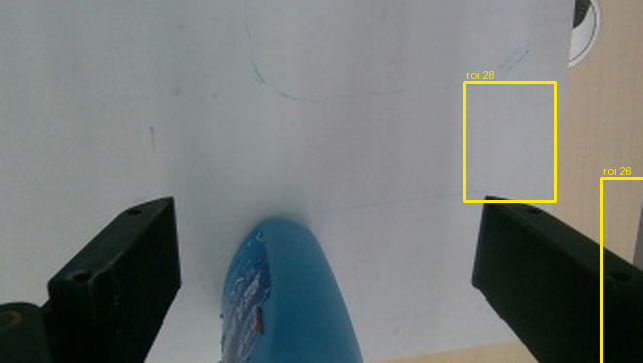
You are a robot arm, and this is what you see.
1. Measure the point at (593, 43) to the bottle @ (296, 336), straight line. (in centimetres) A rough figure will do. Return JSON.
{"result_cm": 27}
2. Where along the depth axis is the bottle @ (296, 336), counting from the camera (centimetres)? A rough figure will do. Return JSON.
{"result_cm": 15}
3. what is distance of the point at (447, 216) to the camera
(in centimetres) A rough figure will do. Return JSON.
{"result_cm": 30}
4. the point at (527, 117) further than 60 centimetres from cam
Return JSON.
{"result": false}
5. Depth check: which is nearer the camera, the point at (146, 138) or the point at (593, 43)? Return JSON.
{"result": "point at (146, 138)"}
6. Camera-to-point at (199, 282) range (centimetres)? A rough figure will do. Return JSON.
{"result_cm": 27}
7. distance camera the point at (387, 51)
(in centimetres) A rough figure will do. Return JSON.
{"result_cm": 26}
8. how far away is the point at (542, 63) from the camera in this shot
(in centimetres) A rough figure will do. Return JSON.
{"result_cm": 28}
